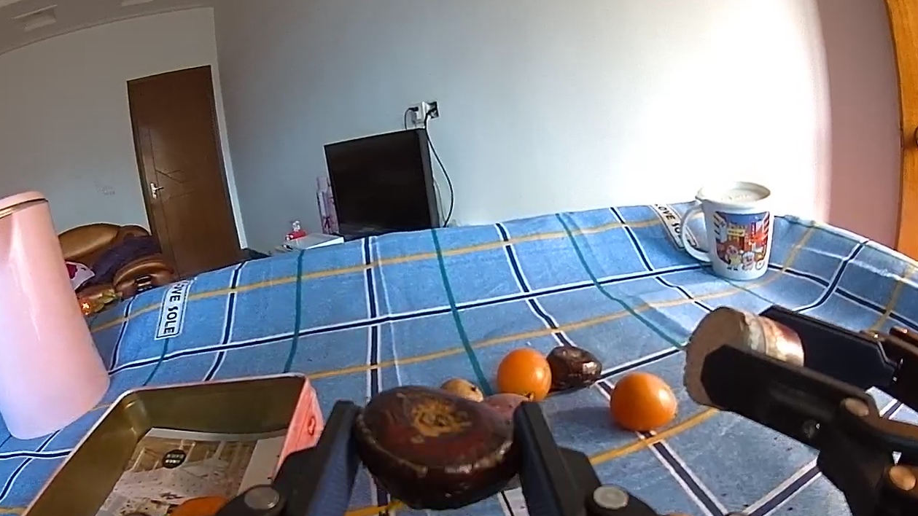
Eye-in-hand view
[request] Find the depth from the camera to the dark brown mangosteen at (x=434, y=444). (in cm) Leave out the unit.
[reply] 10.0
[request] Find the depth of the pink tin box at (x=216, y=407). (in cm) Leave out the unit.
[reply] 26.9
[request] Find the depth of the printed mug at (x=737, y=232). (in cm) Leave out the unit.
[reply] 39.9
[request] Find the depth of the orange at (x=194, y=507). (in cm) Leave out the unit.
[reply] 16.7
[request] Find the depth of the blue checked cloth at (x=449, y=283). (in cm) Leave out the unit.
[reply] 46.0
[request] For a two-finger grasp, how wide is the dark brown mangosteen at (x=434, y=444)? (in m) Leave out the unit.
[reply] 0.037
